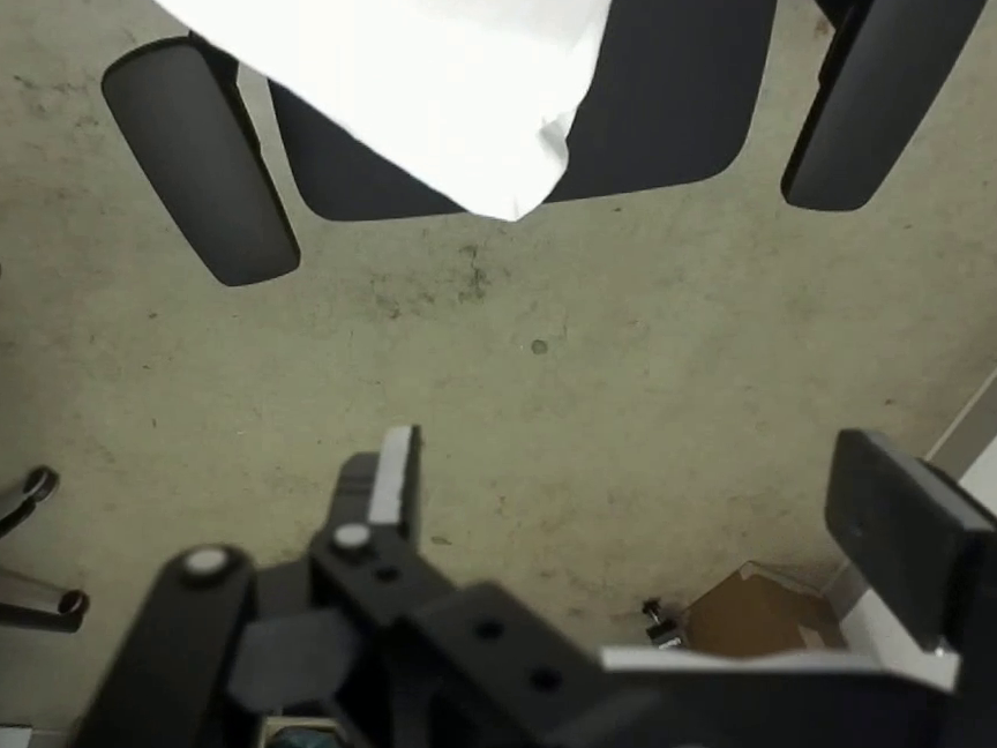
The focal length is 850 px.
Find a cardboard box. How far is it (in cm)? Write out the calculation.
Location: (759, 614)
Opposite edges: (684, 616), (828, 602)
Apparent span = sqrt((828 - 684)^2 + (616 - 602)^2) = 145 px
True span ≈ 40.7 cm
Depth = focal length * true span / apparent span = 850 * 40.7 / 145 = 238.6 cm
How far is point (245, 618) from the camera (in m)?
0.103
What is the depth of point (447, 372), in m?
1.804
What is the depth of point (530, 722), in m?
0.079
